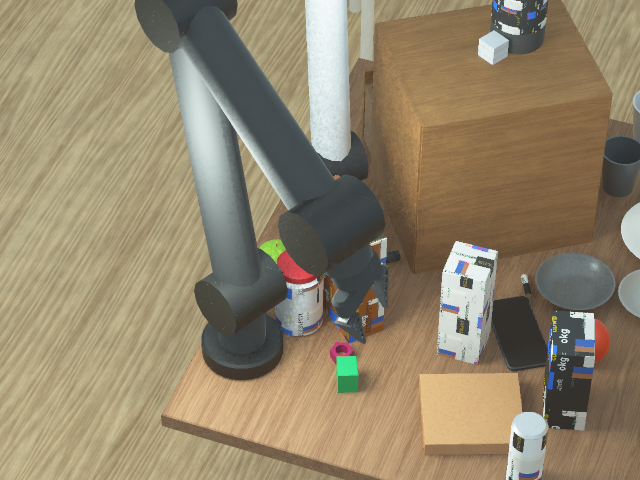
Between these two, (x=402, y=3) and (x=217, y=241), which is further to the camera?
(x=402, y=3)

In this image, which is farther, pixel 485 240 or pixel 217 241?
pixel 485 240

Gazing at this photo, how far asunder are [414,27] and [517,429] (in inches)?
28.51

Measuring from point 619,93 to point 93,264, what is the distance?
1.318m

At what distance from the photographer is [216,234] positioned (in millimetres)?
3135

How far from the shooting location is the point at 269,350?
129.68 inches

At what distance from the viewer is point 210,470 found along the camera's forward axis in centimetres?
411.5

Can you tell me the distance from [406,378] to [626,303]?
1.286ft

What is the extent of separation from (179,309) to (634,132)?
3.918ft

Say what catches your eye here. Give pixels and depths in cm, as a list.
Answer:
- jar [299, 299]: 329.5 cm
- box [569, 369]: 313.2 cm

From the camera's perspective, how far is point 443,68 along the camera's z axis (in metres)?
3.332

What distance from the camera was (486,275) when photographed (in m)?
3.199

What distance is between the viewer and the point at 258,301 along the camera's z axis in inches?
126.18

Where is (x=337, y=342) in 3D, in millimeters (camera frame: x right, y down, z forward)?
(28, 163, 3331)

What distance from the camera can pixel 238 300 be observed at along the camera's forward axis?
318.3 centimetres

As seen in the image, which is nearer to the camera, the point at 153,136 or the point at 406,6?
the point at 153,136

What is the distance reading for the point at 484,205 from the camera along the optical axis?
11.122ft

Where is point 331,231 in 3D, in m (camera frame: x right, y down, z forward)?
(0.015, -0.011, 2.766)
